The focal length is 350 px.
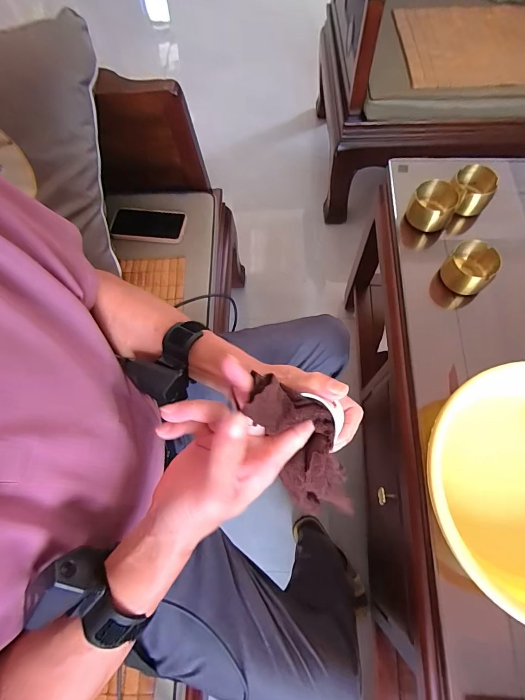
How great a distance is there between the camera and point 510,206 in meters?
0.635

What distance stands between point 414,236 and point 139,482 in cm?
60.7

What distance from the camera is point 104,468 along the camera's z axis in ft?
1.093

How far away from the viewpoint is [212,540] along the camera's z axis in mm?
496

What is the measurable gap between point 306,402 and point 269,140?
4.822 feet

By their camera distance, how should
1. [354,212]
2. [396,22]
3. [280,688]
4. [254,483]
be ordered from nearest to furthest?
[254,483]
[280,688]
[396,22]
[354,212]

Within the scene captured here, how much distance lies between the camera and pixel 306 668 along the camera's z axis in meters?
0.416

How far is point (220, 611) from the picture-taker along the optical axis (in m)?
0.445

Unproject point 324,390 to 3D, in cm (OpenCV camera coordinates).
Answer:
(5.4, 3.5, 29.0)

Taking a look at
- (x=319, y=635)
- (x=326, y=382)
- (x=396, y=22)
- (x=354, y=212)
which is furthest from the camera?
(x=354, y=212)

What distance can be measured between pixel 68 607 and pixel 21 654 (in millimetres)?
67

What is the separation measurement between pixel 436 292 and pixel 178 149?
606 millimetres

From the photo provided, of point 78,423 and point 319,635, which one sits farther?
point 319,635

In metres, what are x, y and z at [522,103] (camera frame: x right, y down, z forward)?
(0.660, -0.622, 0.869)

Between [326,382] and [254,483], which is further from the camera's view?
[326,382]

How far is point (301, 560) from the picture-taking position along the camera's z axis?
27.44 inches

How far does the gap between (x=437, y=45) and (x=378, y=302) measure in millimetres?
689

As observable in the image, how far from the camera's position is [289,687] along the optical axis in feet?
1.348

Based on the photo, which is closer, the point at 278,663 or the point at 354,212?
the point at 278,663

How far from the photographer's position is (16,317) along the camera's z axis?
266 mm

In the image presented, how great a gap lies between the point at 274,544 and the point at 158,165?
100.5cm

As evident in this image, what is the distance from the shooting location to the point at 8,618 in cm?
27.2

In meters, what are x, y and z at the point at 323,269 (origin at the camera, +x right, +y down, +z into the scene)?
(0.282, -0.368, 1.585)
